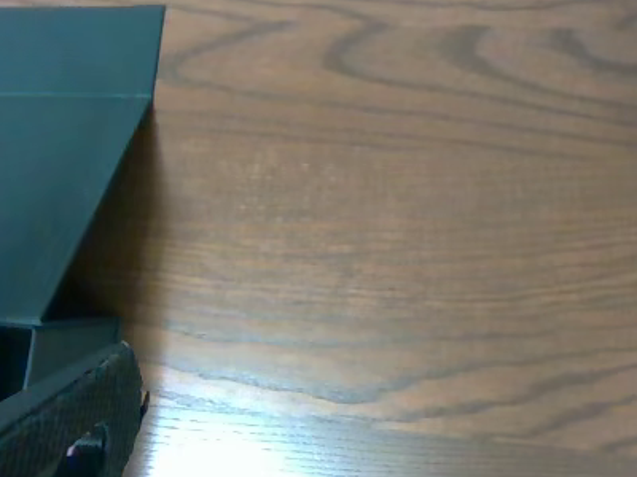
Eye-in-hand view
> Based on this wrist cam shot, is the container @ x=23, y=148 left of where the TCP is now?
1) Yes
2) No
1
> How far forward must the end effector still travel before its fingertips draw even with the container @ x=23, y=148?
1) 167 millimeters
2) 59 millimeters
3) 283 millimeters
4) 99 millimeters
3
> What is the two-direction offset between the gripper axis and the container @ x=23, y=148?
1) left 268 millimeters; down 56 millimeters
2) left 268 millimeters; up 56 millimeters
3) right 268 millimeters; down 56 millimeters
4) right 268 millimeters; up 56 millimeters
1
